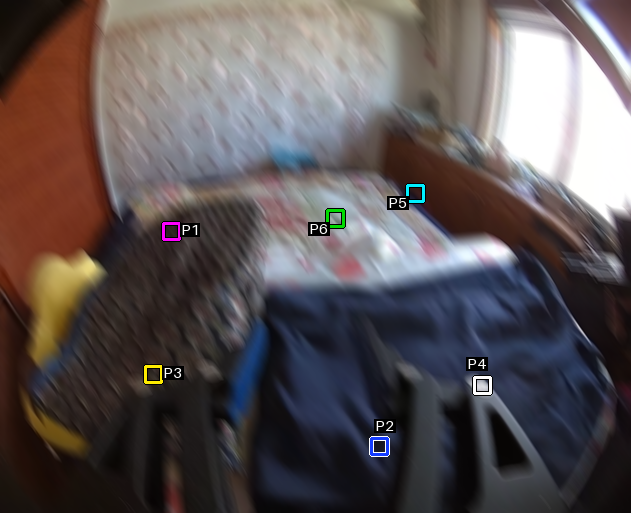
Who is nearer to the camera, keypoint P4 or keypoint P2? keypoint P4
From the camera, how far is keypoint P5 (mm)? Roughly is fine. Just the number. 1236
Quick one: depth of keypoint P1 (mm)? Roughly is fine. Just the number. 210
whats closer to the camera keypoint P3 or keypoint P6 keypoint P3
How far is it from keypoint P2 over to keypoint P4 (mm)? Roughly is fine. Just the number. 123
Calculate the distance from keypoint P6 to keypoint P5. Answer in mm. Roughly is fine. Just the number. 594
